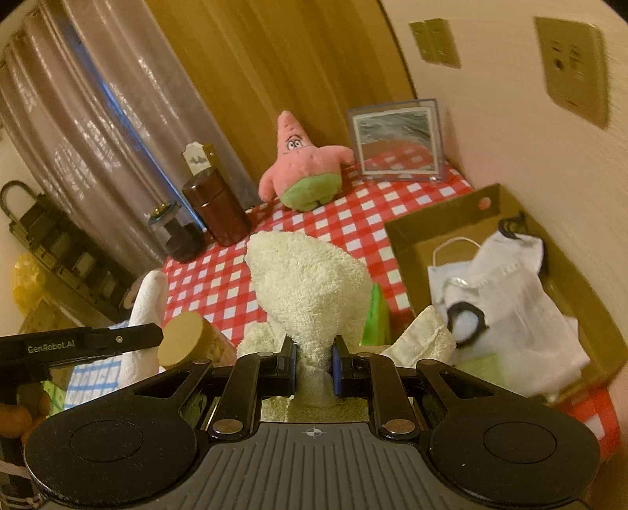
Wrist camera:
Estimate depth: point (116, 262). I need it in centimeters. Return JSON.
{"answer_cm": 206.6}
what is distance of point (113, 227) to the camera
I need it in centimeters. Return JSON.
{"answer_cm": 182.8}
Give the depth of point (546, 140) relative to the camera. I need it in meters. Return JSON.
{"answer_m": 0.228}
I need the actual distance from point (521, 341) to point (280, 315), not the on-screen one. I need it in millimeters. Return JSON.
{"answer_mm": 246}
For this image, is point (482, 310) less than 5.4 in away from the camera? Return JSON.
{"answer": false}
